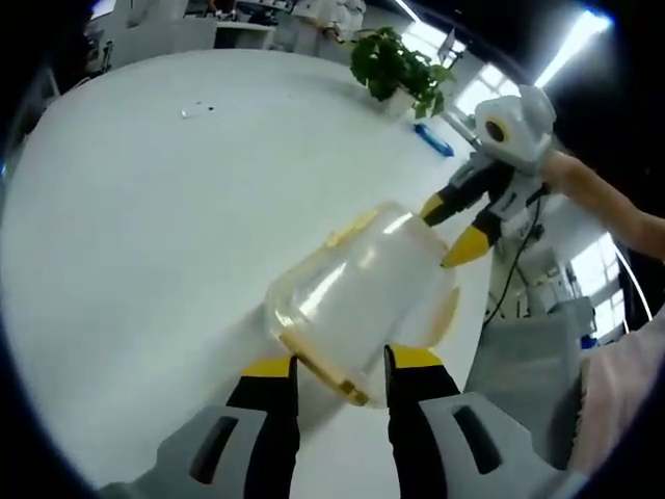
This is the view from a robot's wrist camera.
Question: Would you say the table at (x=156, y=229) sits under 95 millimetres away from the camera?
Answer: no

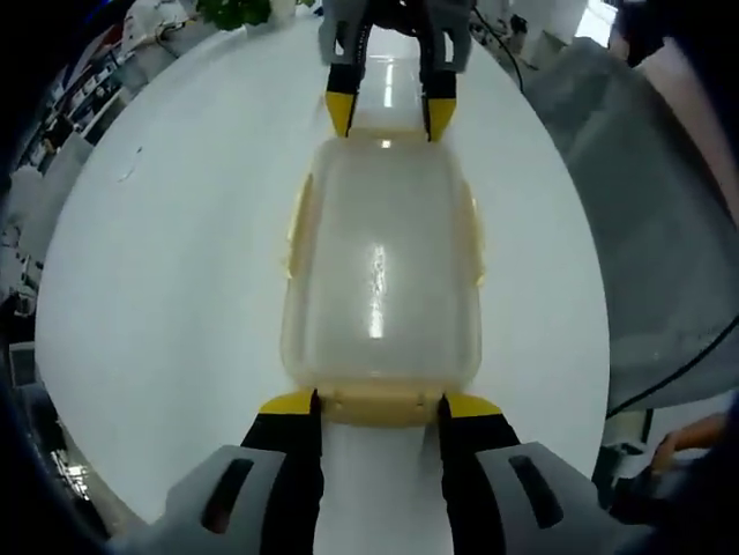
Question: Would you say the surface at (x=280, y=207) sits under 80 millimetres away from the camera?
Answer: no

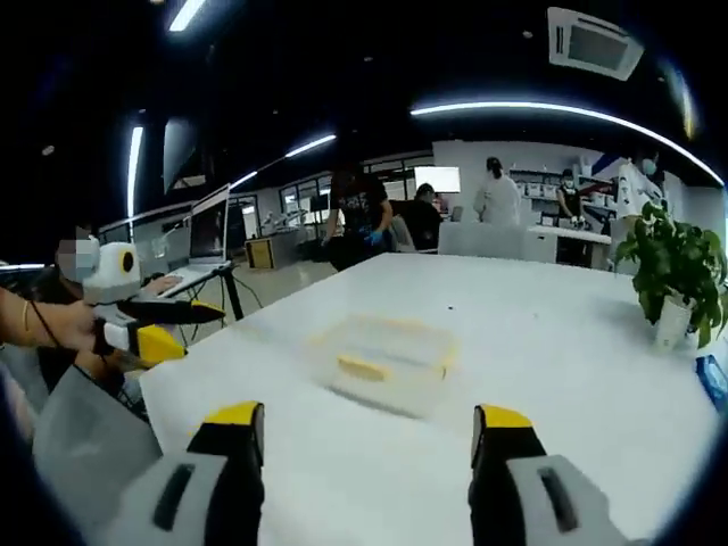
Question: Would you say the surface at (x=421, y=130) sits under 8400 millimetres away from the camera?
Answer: yes

